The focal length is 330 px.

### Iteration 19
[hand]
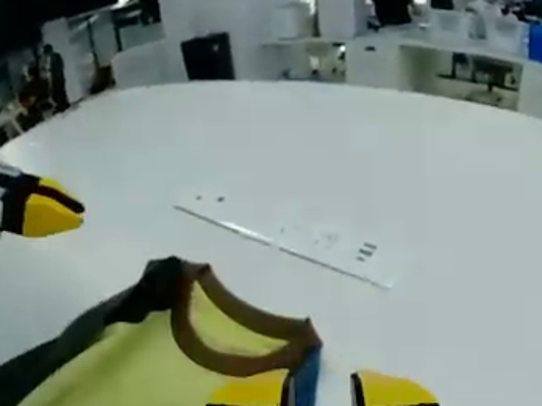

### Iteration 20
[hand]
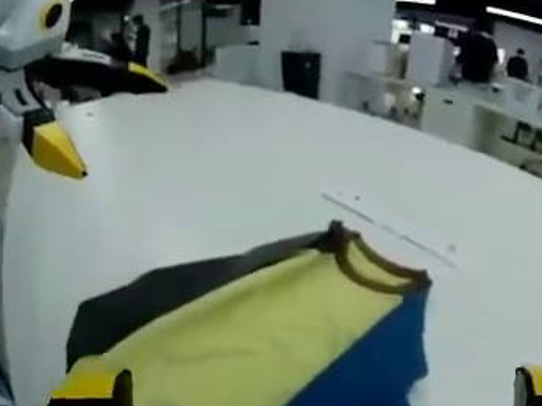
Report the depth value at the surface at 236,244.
47.7 centimetres.
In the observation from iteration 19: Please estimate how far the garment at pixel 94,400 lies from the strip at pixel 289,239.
23.9 centimetres.
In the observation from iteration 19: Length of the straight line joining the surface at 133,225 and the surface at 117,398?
24.6 centimetres.
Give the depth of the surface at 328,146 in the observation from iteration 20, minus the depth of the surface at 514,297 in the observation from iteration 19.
63.7 centimetres.
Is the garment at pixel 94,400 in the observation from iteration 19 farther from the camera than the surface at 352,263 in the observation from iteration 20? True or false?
False.
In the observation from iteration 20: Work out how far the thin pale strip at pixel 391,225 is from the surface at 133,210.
45.3 centimetres.
